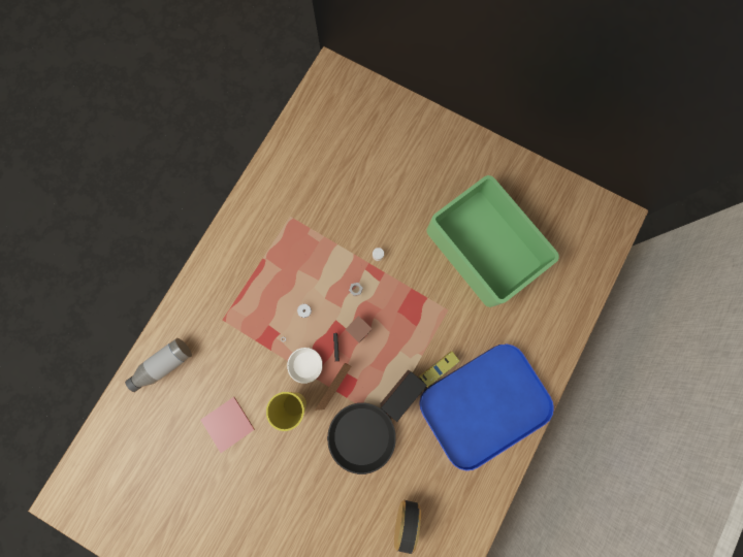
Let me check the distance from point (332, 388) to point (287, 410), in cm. 11.1 cm
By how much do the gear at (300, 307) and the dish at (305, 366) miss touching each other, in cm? 6.3 cm
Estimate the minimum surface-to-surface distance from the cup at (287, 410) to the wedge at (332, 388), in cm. 1.9 cm
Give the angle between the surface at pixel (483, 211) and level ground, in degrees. 0°
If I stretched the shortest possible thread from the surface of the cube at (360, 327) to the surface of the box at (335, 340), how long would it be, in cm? 1.9 cm
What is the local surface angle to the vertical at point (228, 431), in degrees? 90°
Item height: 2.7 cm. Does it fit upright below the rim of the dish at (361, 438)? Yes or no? No
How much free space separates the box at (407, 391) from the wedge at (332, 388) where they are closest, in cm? 8.9 cm
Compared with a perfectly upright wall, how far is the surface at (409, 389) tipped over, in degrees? 90°
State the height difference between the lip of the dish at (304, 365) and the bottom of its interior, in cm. 2.0 cm
